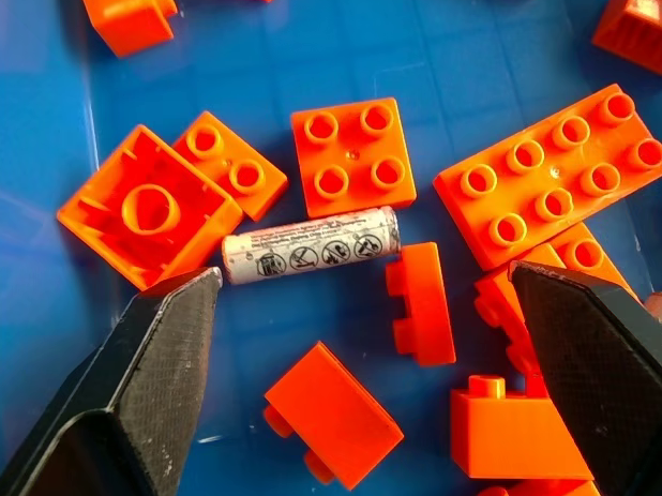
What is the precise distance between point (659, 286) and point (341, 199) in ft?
0.310

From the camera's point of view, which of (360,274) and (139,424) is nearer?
(139,424)

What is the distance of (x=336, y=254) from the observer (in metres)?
0.111

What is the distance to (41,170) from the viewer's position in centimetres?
10.1

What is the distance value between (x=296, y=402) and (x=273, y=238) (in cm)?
4.1

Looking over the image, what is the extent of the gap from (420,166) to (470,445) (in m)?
0.076

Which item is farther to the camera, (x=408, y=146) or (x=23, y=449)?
(x=408, y=146)

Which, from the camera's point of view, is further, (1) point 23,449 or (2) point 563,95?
(2) point 563,95

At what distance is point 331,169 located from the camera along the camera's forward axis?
0.372 ft

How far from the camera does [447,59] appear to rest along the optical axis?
134mm

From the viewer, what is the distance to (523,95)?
13.1 cm

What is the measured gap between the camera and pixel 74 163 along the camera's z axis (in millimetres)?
114

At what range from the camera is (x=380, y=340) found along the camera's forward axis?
0.382 feet

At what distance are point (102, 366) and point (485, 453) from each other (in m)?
0.085

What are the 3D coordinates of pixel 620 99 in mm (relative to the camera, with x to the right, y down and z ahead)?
(82, -42, 119)

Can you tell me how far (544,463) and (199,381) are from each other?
80 mm

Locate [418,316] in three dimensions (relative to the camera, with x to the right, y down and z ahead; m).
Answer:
(0.022, 0.017, 0.106)

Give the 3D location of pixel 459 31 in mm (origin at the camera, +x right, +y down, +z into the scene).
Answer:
(42, -70, 136)

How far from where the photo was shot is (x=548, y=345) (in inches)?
3.38

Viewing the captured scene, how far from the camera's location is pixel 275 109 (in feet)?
0.424

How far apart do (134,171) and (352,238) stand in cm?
5.9
